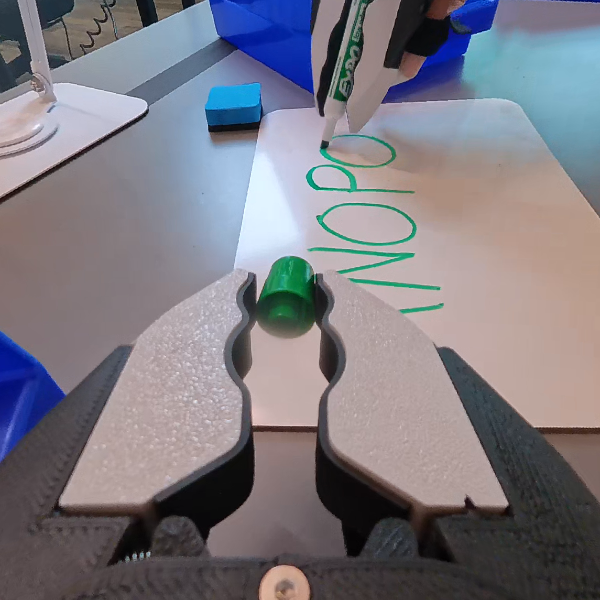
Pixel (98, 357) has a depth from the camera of 221 mm.
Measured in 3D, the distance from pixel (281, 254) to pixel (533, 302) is 145 mm.
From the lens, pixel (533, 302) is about 232 mm away.
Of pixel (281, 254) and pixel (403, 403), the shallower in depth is pixel (403, 403).
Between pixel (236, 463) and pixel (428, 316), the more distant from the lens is pixel (428, 316).
